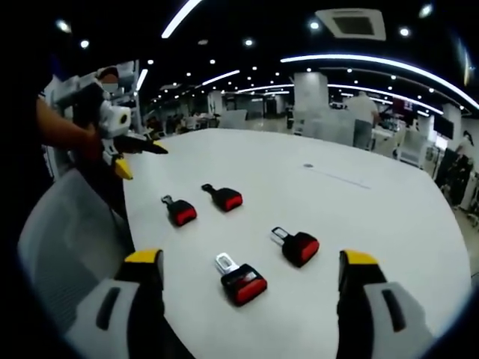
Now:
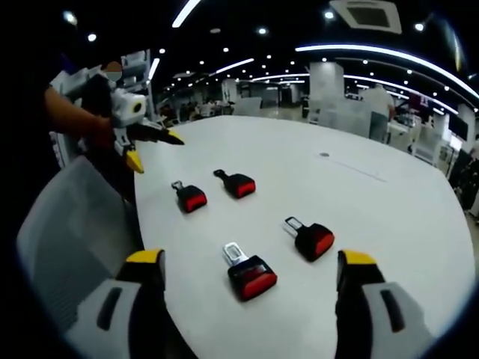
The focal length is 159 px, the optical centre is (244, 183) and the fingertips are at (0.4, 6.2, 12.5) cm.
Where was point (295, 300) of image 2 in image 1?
[285, 303]
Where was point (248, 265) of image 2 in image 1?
[240, 273]
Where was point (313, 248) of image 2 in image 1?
[300, 255]
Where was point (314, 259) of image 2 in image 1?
[301, 265]
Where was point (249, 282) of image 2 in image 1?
[242, 288]
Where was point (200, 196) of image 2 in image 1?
[190, 210]
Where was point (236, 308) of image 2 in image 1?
[231, 313]
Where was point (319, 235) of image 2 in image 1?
[304, 242]
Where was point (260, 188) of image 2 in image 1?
[246, 201]
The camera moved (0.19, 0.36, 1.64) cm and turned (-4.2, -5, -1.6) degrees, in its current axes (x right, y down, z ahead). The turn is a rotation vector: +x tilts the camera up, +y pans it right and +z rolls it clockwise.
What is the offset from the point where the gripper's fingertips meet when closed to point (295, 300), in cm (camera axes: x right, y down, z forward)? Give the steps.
Same point in image 1: (285, 303)
Lens distortion: too large to triangulate
Depth by eye ≈ 14.6 cm
Right of the camera ≈ 6.1 cm
Down from the camera ≈ 14.1 cm
Offset = (right, down, depth) - fingertips = (6.1, 14.1, 14.6) - (0.4, 6.2, 12.5) = (5.7, 7.9, 2.1) cm
Between the fingers? no
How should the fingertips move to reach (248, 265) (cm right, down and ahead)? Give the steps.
Same point in image 1: (240, 273)
Lens distortion: too large to triangulate
Depth by eye ≈ 17.2 cm
Right of the camera ≈ 0.5 cm
Down from the camera ≈ 9.8 cm
Offset = (right, down, depth) - fingertips = (0.5, 9.8, 17.2) - (0.4, 6.2, 12.5) = (0.1, 3.6, 4.7) cm
Between the fingers? no
